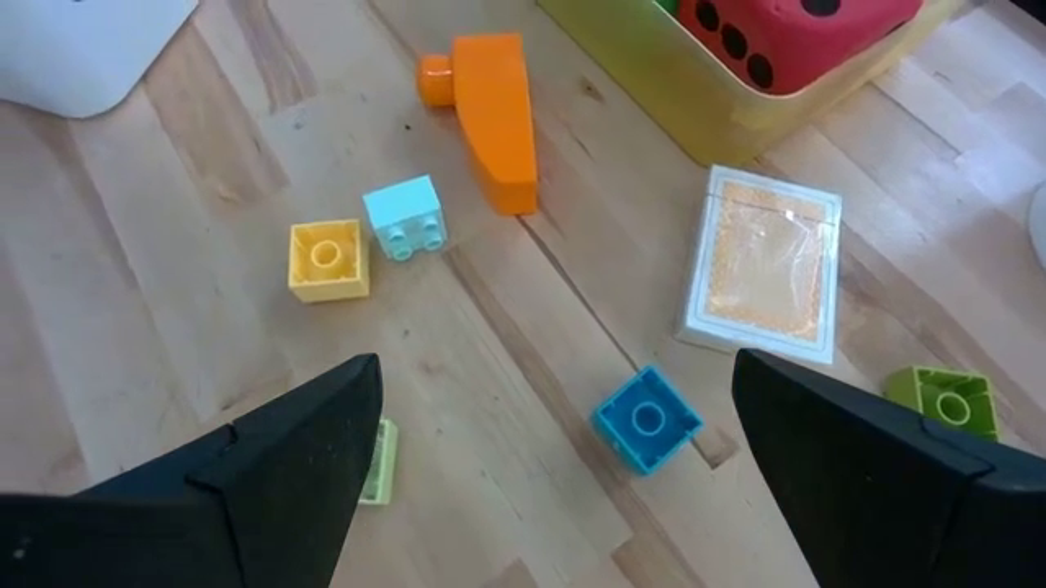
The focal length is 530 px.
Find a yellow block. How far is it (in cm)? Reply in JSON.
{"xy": [329, 271], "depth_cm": 23.9}
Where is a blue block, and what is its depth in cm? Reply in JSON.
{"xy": [644, 418], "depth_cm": 21.8}
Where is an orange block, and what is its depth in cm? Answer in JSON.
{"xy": [474, 79], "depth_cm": 26.9}
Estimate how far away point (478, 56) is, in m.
0.275
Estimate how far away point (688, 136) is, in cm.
28.1
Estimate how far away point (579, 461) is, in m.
0.229
